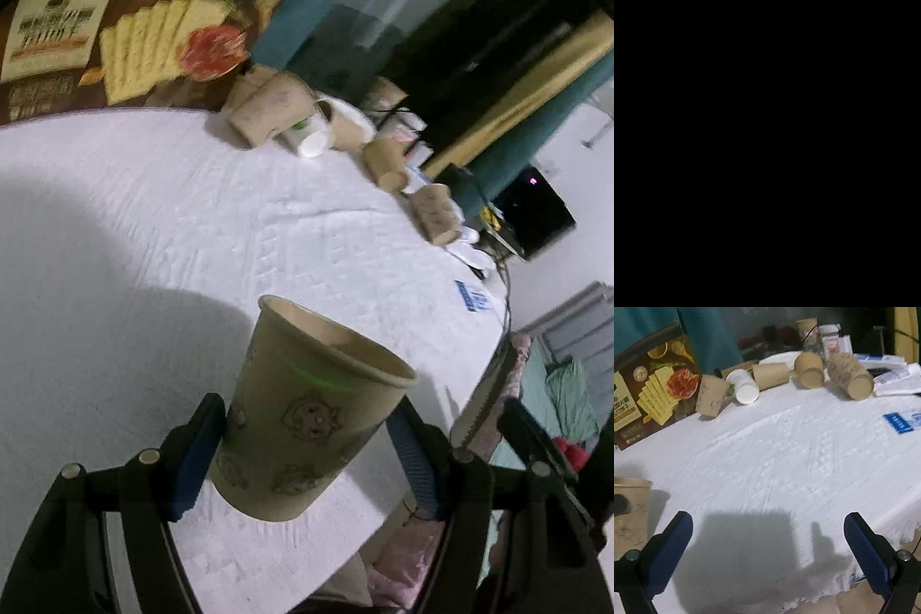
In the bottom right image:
* **real distance the white cup located at (746,387) to the cracker box located at (646,385):** 27.7 cm
* **the white cup located at (746,387) grasp width:** 5.3 cm
* **the white cup located at (746,387) z distance from camera:** 43.1 cm
* **camera range to the cracker box located at (646,385):** 44.3 cm
